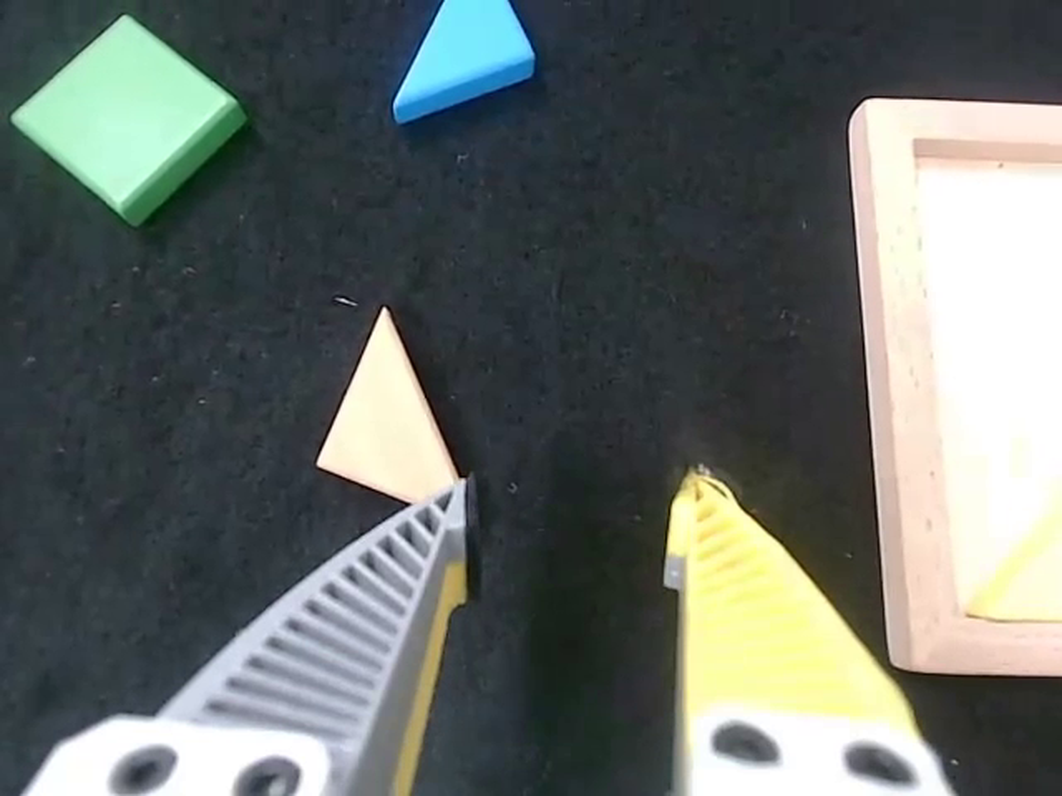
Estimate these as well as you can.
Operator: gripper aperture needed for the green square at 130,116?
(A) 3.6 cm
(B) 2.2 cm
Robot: A
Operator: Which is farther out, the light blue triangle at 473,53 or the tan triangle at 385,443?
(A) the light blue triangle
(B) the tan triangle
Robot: A
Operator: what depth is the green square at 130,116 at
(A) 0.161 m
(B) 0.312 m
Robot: A
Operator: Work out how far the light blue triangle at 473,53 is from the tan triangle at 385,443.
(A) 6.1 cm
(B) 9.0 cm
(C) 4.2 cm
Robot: B
